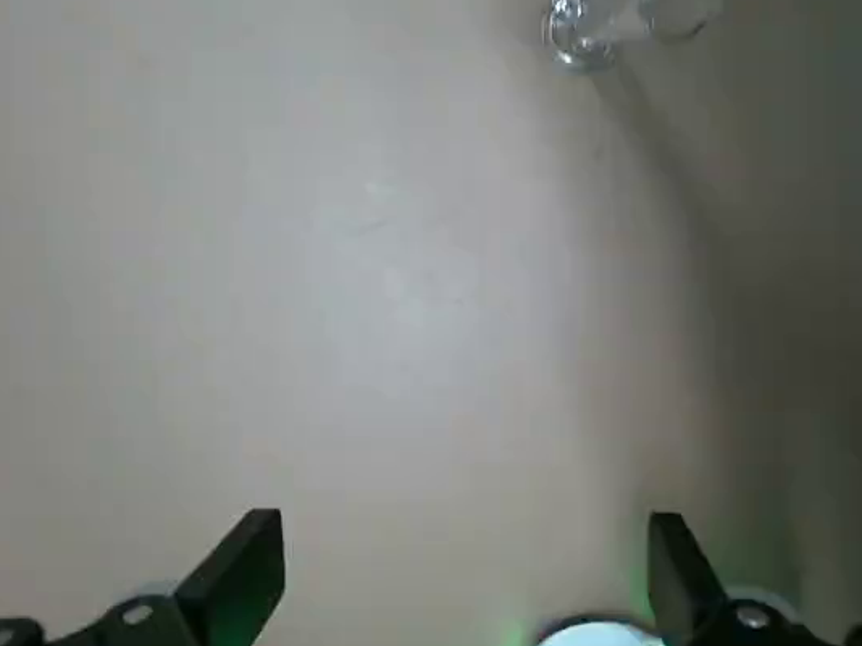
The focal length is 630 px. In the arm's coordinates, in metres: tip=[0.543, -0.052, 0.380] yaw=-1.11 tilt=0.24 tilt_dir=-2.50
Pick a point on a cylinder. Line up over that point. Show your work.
Cylinder: pixel (617, 20)
Where the gripper would land: (479, 215)
Offset right in the image ≈ 0.106 m
Offset up in the image ≈ 0.145 m
Image right, in the arm's axes = (cos(yaw), sin(yaw)) = (cos(-1.11), sin(-1.11)) = (0.445, -0.896)
Image up, in the arm's axes = (-sin(yaw), cos(yaw)) = (0.896, 0.445)
Move = offset right · image right + offset up · image up = 0.106 · (0.445, -0.896) + 0.145 · (0.896, 0.445) = (0.177, -0.030) m
Goal = tip + move = (0.543, -0.052) + (0.177, -0.030) = (0.720, -0.082) m
Distance to move = √(0.177² + (-0.030)²) = 0.180 m
Lined up already (within 0.02 m)? 0.180 ≥ 0.02, so no
